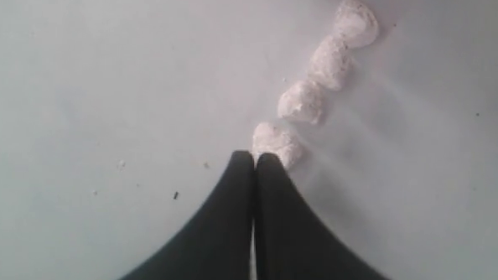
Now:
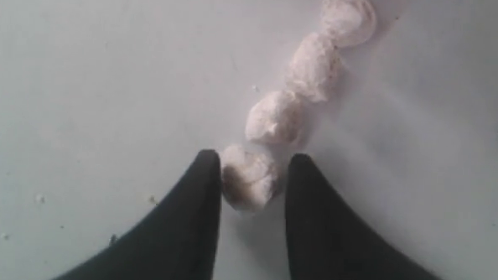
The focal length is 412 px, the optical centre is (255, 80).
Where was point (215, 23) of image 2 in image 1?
[253, 30]
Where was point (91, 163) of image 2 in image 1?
[159, 136]
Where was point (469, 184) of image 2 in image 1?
[454, 154]
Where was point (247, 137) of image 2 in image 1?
[279, 115]
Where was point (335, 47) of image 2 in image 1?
[346, 47]
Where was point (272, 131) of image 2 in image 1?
[298, 109]
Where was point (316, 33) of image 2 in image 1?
[331, 36]
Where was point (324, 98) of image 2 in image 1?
[338, 85]
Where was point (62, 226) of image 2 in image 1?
[137, 184]
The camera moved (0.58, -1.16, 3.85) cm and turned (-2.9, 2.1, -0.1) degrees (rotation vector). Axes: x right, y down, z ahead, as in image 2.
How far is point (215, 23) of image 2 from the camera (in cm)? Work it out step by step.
Same point in image 1: (253, 30)
Lens distortion: small
Corrected for the turn = (253, 30) rotated by (2.9, -2.1, 0.1) degrees = (238, 9)
Parallax in x = 238 - 215 = 23 px
Pixels from centre = 238 - 255 = -17 px
Depth = (focal length * move right - pixels from centre * move ahead) / parallax = (412 * 0.58 - (-17) * 3.85) / 23 = (238.96 - (-65.45)) / 23 = 304.41 / 23 = 13.2 cm
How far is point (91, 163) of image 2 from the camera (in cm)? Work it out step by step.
Same point in image 1: (159, 136)
Lens distortion: small
Corrected for the turn = (159, 136) rotated by (2.9, -2.1, 0.1) degrees = (143, 115)
Parallax in x = 143 - 91 = 52 px
Pixels from centre = 143 - 255 = -112 px
Depth = (focal length * move right - pixels from centre * move ahead) / parallax = (412 * 0.58 - (-112) * 3.85) / 52 = (238.96 - (-431.2)) / 52 = 670.16 / 52 = 12.9 cm
